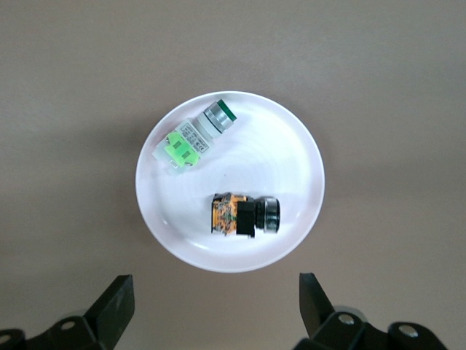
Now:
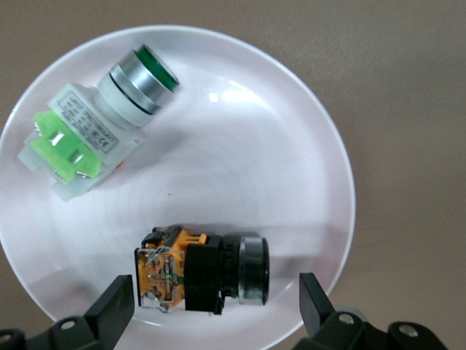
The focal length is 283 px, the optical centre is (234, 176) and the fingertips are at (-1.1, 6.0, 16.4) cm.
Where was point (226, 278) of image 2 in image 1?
[258, 218]
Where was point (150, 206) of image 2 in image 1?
[213, 181]
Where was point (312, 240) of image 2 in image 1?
[301, 202]
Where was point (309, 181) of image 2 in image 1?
[300, 170]
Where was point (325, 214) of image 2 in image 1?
[308, 188]
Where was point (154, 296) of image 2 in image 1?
[219, 227]
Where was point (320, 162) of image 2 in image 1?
[307, 159]
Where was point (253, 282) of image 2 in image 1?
[272, 220]
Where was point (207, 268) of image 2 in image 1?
[249, 212]
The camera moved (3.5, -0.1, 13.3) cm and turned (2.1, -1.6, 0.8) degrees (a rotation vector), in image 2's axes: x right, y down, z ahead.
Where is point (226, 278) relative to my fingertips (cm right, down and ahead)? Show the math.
In image 1: (258, 218)
Lens distortion: small
With the camera's turn undone = (258, 218) rotated by (-2.1, 1.6, -0.8) degrees = (267, 228)
Parallax in y = 228 − 278 = -50 px
Pixels from centre = 228 − 176 = 52 px
Depth = (focal length × move down − pixels from centre × move ahead) / parallax = (283 × (-0.1) − 52 × 13.3) / (-50) = (-28.3 − 691.6) / (-50) = -719.9 / (-50) = 14.4 cm
Right of the camera = (x − centre x) × depth / focal length = (226 − 234) × 14.4 / 283 = -0.4 cm
Down from the camera = (y − centre y) × depth / focal length = (278 − 176) × 14.4 / 283 = 5.2 cm
Offset = (right, down, depth) − fingertips = (-0.4, 5.2, 14.4) − (-1.1, 6.0, 16.4) = (0.7, -0.8, -2.0) cm
Between the fingers? yes
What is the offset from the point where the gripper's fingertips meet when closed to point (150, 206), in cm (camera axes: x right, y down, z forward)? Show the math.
In image 1: (213, 181)
Lens distortion: small
With the camera's turn undone = (213, 181) rotated by (-2.1, 1.6, -0.8) degrees = (221, 192)
Parallax in x = 221 − 150 = 71 px
Pixels from centre = 221 − 234 = -13 px
Depth = (focal length × move right − pixels from centre × move ahead) / parallax = (283 × 3.5 − (-13) × 13.3) / 71 = (990.5 − (-172.9)) / 71 = 1163.4 / 71 = 16.4 cm
Right of the camera = (x − centre x) × depth / focal length = (150 − 234) × 16.4 / 283 = -4.9 cm
Down from the camera = (y − centre y) × depth / focal length = (206 − 176) × 16.4 / 283 = 1.7 cm
Offset = (right, down, depth) − fingertips = (-4.9, 1.7, 16.4) − (-1.1, 6.0, 16.4) = (-3.8, -4.3, 0.0) cm
Between the fingers? no
